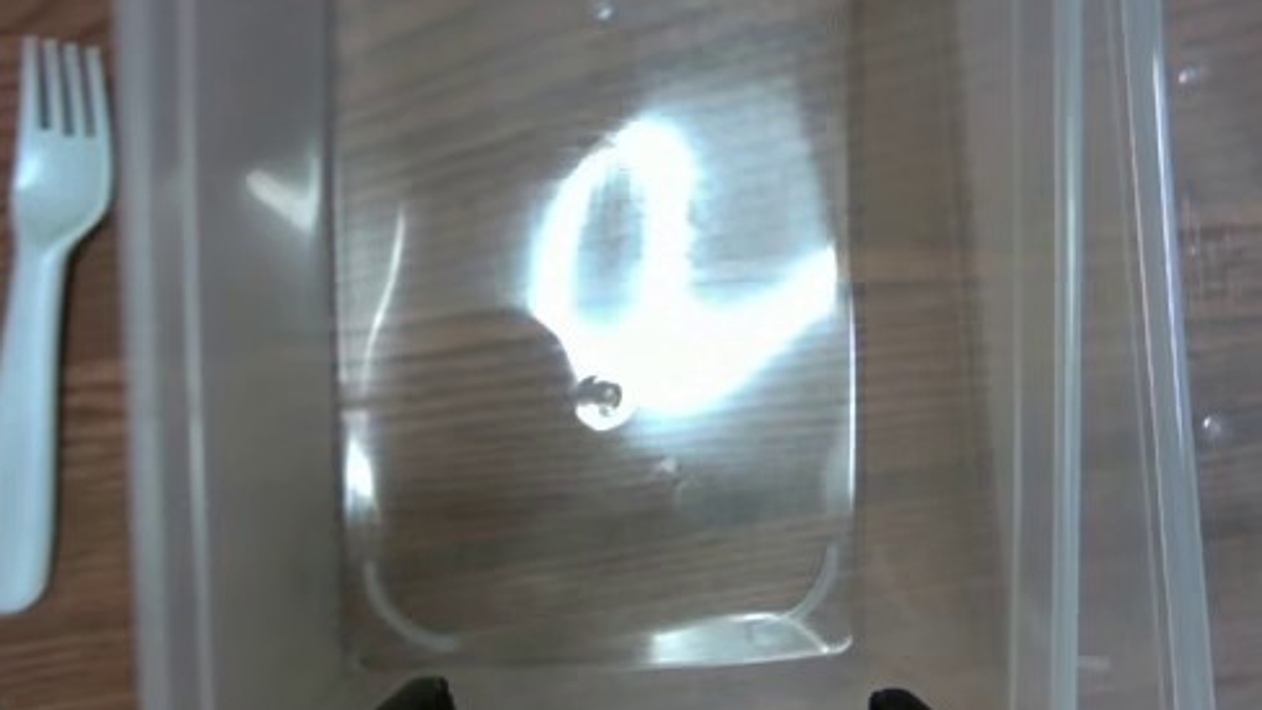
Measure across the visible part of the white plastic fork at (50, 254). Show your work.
Real size ≈ 16.4 cm
Edges: (7, 611), (75, 48)
Size in pixels = √((75 - 7)² + (611 - 48)²) = 567 px
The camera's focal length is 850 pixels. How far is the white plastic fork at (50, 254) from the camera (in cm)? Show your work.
Depth = focal length · real size / size in pixels = 850 · 16.4 / 567 = 24.6 cm
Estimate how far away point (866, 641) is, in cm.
27.3
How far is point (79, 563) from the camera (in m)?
0.244
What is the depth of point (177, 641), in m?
0.247
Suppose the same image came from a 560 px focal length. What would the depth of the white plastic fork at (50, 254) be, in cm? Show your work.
Depth = focal length · real size / size in pixels = 560 · 16.4 / 567 = 16.2 cm
